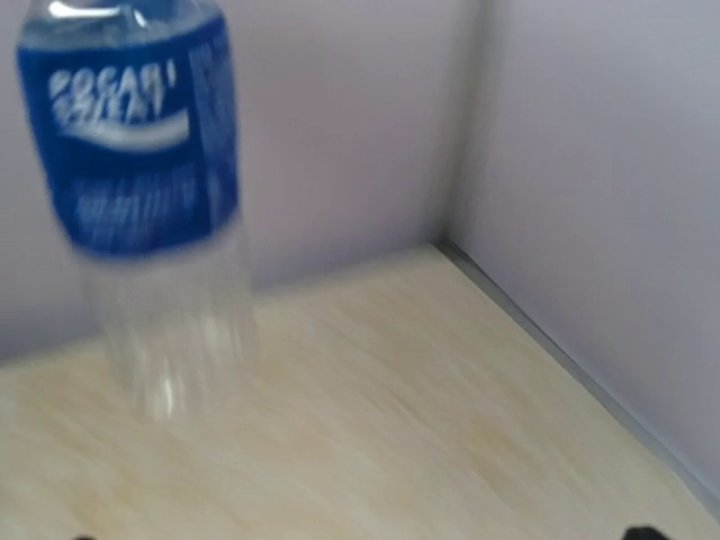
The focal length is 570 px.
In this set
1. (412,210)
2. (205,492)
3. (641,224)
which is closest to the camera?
(205,492)

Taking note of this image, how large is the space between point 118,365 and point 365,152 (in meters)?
0.416

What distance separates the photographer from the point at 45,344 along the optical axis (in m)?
0.659

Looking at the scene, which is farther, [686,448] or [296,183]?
[296,183]

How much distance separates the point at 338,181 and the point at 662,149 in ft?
1.346

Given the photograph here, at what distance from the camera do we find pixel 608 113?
0.596m

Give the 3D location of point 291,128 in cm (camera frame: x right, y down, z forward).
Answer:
(-7.6, -17.3, 68.9)

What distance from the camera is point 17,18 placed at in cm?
45.5

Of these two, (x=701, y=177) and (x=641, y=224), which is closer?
(x=701, y=177)

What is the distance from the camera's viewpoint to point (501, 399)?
64.1cm

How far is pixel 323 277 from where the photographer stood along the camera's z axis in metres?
0.849

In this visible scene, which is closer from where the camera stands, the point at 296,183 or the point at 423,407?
the point at 423,407

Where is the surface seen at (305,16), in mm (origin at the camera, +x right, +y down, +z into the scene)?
(-55, -285, 611)

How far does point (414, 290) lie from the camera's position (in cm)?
77.7

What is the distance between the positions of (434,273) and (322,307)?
0.181m

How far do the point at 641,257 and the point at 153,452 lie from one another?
0.559m

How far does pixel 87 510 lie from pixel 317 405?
0.836ft

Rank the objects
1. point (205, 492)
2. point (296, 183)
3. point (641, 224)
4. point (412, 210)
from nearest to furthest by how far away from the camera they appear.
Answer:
point (205, 492) < point (641, 224) < point (296, 183) < point (412, 210)

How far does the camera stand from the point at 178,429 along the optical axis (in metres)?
0.557

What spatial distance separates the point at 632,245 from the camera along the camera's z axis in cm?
61.1

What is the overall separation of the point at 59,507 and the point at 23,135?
36.1cm

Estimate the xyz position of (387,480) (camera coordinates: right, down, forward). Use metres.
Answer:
(0.032, 0.205, 0.540)

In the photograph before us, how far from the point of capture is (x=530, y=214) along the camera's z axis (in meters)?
0.742
